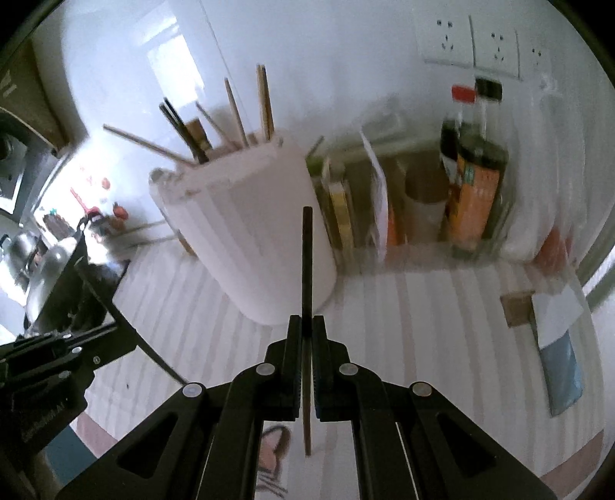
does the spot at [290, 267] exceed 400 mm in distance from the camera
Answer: no
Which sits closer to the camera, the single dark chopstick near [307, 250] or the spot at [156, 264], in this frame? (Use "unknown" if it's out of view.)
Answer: The single dark chopstick near [307, 250] is in front.
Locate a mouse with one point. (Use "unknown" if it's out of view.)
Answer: unknown
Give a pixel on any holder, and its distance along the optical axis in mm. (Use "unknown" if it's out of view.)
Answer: [245, 230], 176 mm
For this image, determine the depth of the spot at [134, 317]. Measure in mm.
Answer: It's 358 mm away.
